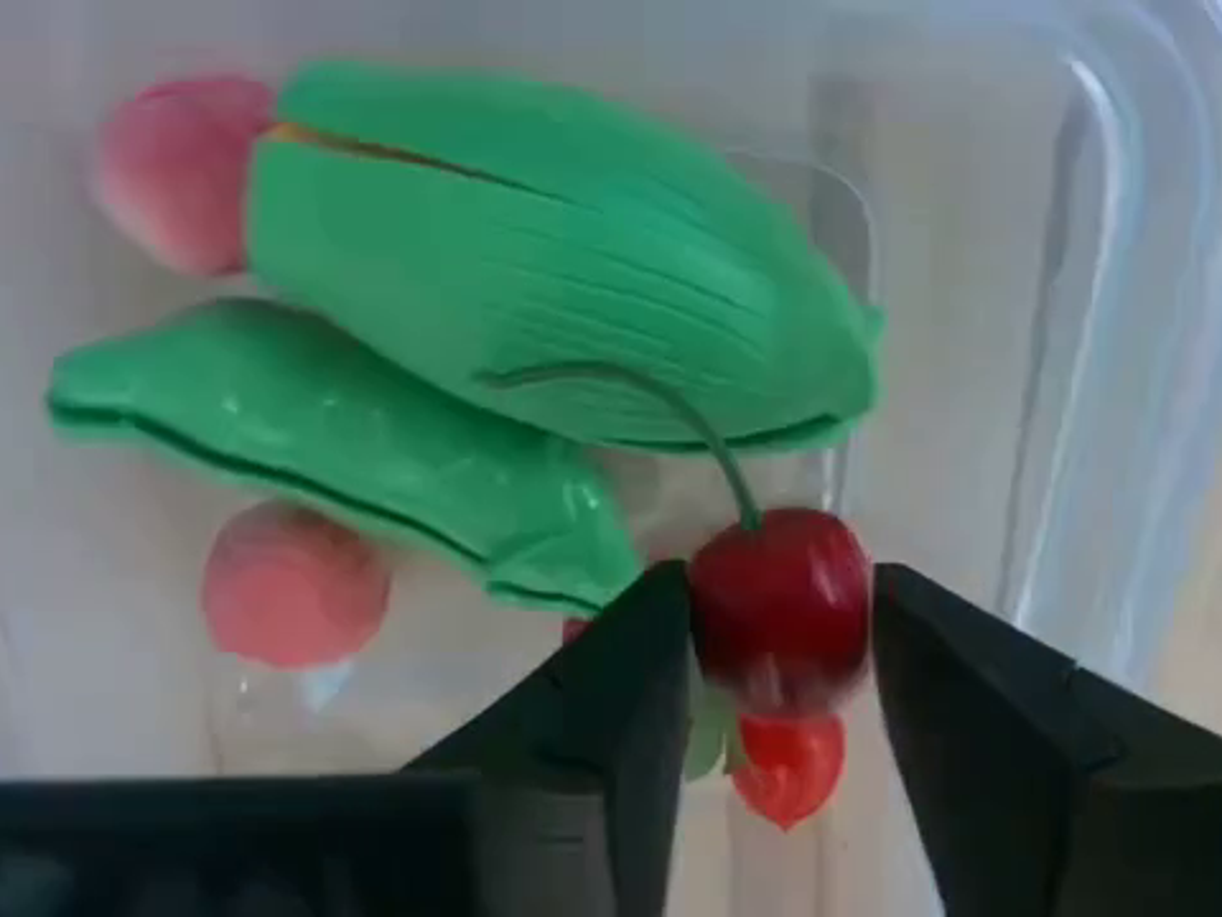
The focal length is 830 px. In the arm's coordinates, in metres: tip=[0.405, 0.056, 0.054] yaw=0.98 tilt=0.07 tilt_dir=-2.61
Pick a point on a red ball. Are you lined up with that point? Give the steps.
Red ball: at (780, 576)
Where the gripper would land: (805, 601)
Offset right in the image ~ -0.004 m
Offset up in the image ~ 0.006 m
Image right, in the arm's axes = (cos(yaw), sin(yaw)) = (cos(0.98), sin(0.98)) = (0.557, 0.830)
Image up, in the arm's axes = (-sin(yaw), cos(yaw)) = (-0.830, 0.557)
Move = offset right * image right + offset up * image up = -0.004 * (0.557, 0.830) + 0.006 * (-0.830, 0.557) = (-0.007, 0.000) m
Goal = tip + move = (0.405, 0.056) + (-0.007, 0.000) = (0.398, 0.056) m
Length of the move = sqrt((-0.007)**2 + 0.000**2) = 0.007 m
Lined up (within 0.02 m)? 0.007 < 0.02, so yes
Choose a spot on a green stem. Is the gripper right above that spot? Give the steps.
Green stem: at (581, 368)
Where the gripper would land: (805, 601)
Offset right in the image ~ -0.034 m
Offset up in the image ~ 0.025 m
Image right, in the arm's axes = (cos(yaw), sin(yaw)) = (cos(0.98), sin(0.98)) = (0.557, 0.830)
Image up, in the arm's axes = (-sin(yaw), cos(yaw)) = (-0.830, 0.557)
Move = offset right * image right + offset up * image up = -0.034 * (0.557, 0.830) + 0.025 * (-0.830, 0.557) = (-0.040, -0.014) m
Goal = tip + move = (0.405, 0.056) + (-0.040, -0.014) = (0.365, 0.042) m
Length of the move = sqrt((-0.040)**2 + (-0.014)**2) = 0.042 m
Lined up (within 0.02 m)? 0.042 >= 0.02, so no
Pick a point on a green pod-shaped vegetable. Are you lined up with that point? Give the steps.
Green pod-shaped vegetable: at (507, 227)
Where the gripper would land: (805, 601)
Offset right in the image ~ -0.042 m
Offset up in the image ~ 0.046 m
Image right, in the arm's axes = (cos(yaw), sin(yaw)) = (cos(0.98), sin(0.98)) = (0.557, 0.830)
Image up, in the arm's axes = (-sin(yaw), cos(yaw)) = (-0.830, 0.557)
Move = offset right * image right + offset up * image up = -0.042 * (0.557, 0.830) + 0.046 * (-0.830, 0.557) = (-0.062, -0.009) m
Goal = tip + move = (0.405, 0.056) + (-0.062, -0.009) = (0.343, 0.047) m
Length of the move = sqrt((-0.062)**2 + (-0.009)**2) = 0.063 m
Lined up (within 0.02 m)? 0.063 >= 0.02, so no
